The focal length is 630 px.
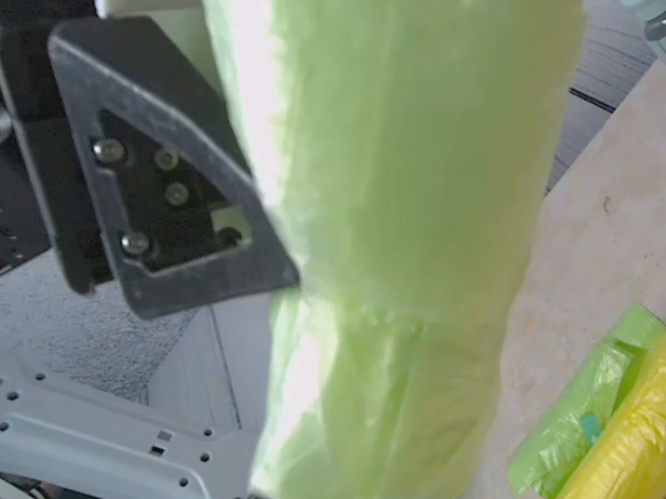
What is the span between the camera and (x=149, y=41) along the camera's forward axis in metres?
0.15

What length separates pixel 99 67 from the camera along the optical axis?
0.479 ft

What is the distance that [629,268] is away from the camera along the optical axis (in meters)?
0.46

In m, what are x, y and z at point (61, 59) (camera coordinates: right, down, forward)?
(-0.053, -0.038, 0.153)

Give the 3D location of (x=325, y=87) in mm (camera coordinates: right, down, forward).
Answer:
(0, -22, 93)

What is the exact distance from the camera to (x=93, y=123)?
0.16m

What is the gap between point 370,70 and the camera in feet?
0.30

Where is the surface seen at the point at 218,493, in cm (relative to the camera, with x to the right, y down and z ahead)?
(-6.5, 14.7, 45.9)

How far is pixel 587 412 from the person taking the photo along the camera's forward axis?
362 mm

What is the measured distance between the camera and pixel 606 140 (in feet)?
1.94

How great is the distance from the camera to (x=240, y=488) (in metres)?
0.47

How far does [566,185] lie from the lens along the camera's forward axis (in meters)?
0.61
